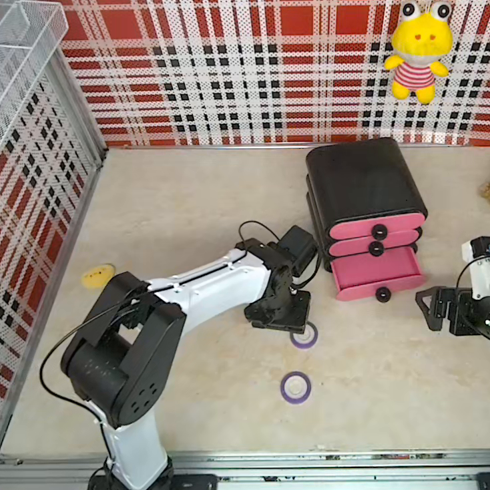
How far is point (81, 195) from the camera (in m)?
1.217
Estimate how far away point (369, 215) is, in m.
0.878
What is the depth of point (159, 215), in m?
1.124
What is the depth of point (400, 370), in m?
0.886
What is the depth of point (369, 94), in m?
1.183
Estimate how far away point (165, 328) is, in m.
0.474
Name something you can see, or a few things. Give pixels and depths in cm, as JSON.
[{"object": "black pink drawer cabinet", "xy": [368, 204], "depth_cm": 92.4}, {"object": "purple tape roll", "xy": [296, 386], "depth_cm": 86.6}, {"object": "yellow frog plush toy", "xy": [420, 43], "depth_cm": 93.6}]
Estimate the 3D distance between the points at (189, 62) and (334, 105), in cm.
35.9
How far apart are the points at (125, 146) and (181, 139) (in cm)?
14.9
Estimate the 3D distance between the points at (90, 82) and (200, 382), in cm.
72.3
